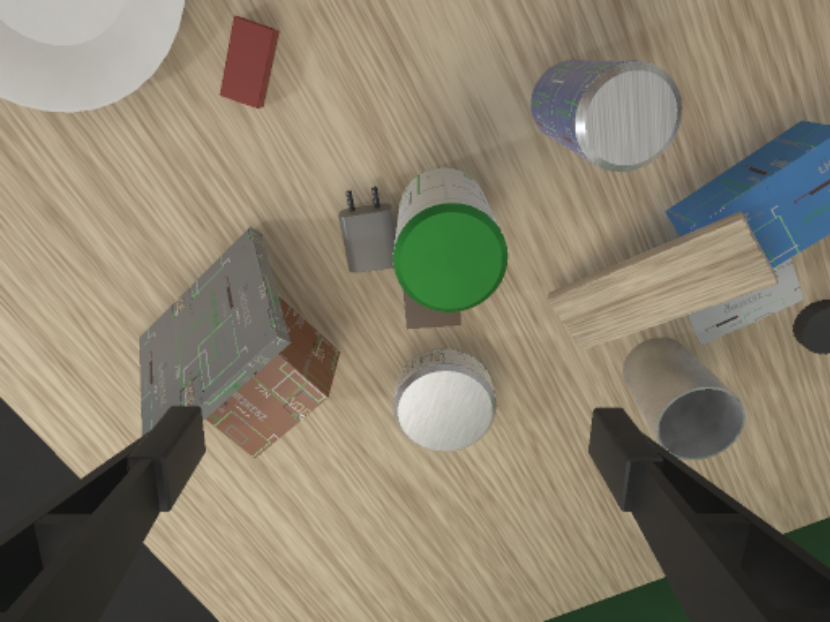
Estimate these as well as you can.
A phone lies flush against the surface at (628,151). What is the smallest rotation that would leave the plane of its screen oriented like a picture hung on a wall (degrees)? 90°
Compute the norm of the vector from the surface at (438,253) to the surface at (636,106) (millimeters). 125 mm
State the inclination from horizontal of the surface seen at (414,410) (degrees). 0°
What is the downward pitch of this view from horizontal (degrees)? 66°
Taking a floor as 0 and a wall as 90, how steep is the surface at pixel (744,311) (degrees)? 0°
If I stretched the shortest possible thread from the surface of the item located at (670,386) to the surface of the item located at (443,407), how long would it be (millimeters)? 110 mm
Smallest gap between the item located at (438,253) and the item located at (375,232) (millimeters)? 4 mm
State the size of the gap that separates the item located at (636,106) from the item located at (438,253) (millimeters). 57 mm
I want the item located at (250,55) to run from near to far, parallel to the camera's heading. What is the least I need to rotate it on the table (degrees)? 17°
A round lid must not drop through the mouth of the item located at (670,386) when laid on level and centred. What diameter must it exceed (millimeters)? 59 mm
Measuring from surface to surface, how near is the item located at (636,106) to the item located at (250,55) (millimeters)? 177 mm
